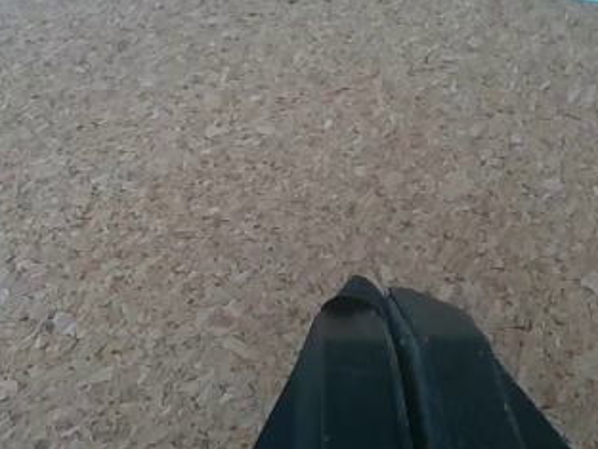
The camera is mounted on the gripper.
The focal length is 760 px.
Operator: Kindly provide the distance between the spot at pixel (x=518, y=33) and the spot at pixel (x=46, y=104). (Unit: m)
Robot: A string stretched from the spot at pixel (x=518, y=33) to the spot at pixel (x=46, y=104) would measure 0.097m.
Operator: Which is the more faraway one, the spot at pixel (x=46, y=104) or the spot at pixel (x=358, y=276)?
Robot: When the spot at pixel (x=46, y=104) and the spot at pixel (x=358, y=276) are compared by camera distance, the farther is the spot at pixel (x=46, y=104).
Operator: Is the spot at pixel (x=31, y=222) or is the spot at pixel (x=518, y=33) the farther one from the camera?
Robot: Ranking the spot at pixel (x=31, y=222) and the spot at pixel (x=518, y=33) by depth, the farther comes out as the spot at pixel (x=518, y=33).
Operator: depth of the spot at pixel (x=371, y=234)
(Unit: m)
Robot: The distance between the lens and the spot at pixel (x=371, y=234) is 0.119m.
